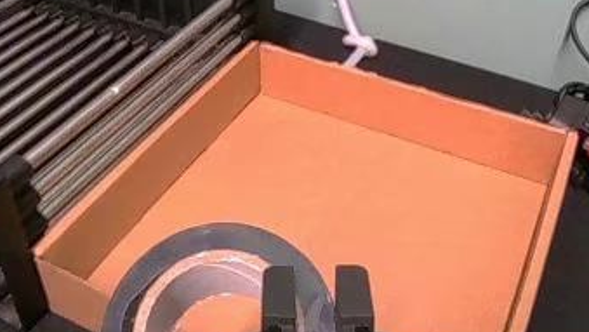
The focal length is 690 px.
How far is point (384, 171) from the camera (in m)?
0.40
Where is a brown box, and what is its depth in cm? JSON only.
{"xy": [416, 185], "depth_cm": 39.0}
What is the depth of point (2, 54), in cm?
48.1
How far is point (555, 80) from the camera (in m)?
0.47
